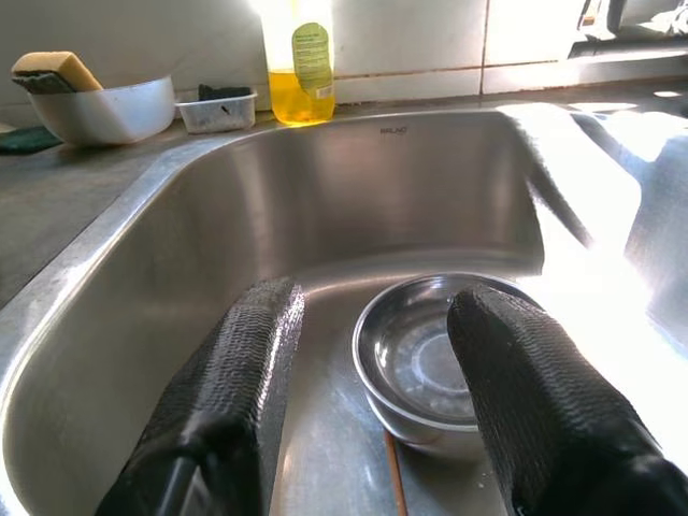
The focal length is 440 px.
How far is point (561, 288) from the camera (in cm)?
49.6
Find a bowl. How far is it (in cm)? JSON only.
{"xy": [123, 115], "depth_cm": 41.7}
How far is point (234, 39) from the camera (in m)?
0.489
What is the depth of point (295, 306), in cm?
9.0
